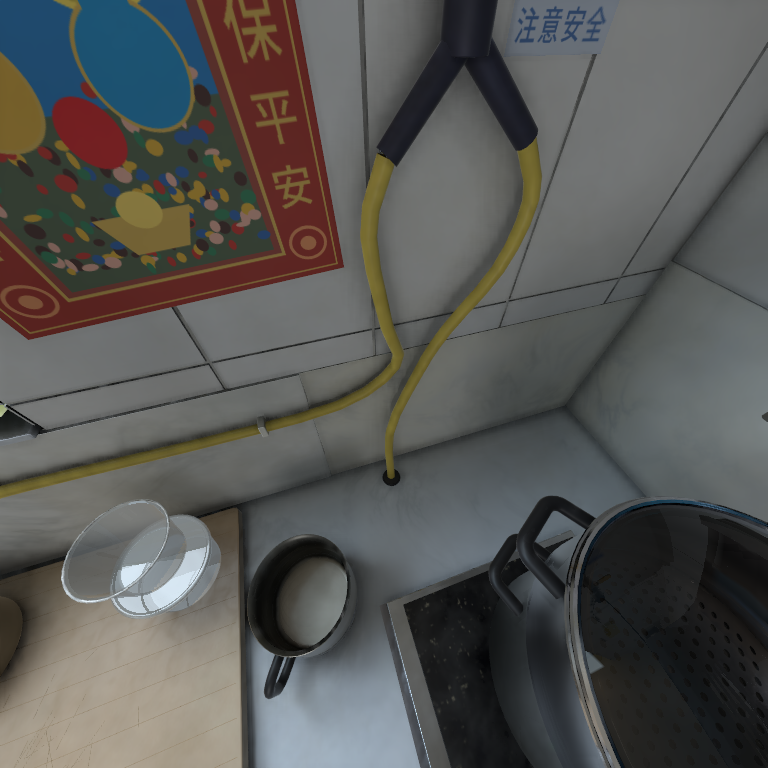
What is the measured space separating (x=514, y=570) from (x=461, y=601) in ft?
0.383

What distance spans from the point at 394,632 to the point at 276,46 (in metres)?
0.725

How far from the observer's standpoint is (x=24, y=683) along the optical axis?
1.512ft

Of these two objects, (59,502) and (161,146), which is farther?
(59,502)

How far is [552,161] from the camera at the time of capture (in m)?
0.333

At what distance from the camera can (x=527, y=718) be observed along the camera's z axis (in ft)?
1.095

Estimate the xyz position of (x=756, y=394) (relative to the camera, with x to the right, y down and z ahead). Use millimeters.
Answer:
(559, 16, 456)

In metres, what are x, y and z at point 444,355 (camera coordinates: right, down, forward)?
(0.103, -0.048, 0.514)

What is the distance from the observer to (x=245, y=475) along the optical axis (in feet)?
1.926

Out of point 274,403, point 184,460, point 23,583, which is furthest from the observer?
point 23,583

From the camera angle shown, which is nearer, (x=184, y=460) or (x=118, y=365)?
(x=118, y=365)

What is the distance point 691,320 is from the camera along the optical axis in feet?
1.676

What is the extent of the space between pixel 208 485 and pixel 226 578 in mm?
168

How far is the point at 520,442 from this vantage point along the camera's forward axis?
0.754m

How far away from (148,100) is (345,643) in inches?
27.76

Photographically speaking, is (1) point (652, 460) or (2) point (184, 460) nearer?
(2) point (184, 460)

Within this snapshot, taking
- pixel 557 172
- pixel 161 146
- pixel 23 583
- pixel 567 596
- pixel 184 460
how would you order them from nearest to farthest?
pixel 161 146 → pixel 567 596 → pixel 557 172 → pixel 184 460 → pixel 23 583

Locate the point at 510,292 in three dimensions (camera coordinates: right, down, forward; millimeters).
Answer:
(193, -139, 462)

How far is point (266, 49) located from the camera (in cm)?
21.2

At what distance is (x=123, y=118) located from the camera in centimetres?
21.5

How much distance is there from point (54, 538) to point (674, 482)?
1.169 m

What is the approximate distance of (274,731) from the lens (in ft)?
1.456

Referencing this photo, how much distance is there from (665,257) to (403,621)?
2.494 ft
